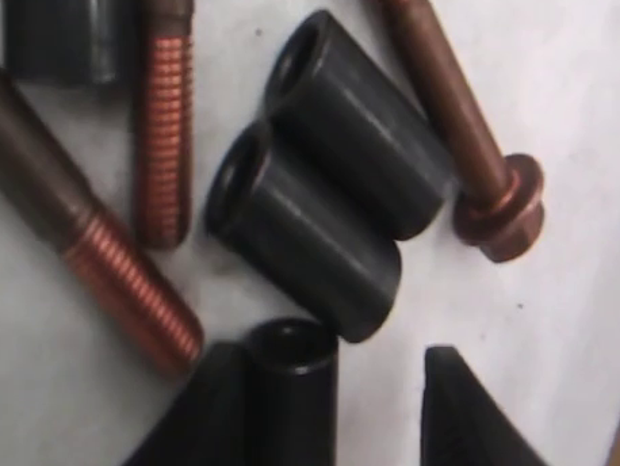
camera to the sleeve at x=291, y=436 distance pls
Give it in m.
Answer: 0.12 m
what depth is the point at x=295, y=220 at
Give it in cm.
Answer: 10 cm
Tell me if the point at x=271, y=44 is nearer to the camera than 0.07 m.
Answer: no
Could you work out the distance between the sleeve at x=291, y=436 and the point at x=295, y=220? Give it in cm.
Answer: 4 cm
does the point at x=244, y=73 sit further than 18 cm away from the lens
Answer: no
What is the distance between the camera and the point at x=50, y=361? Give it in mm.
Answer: 115 mm
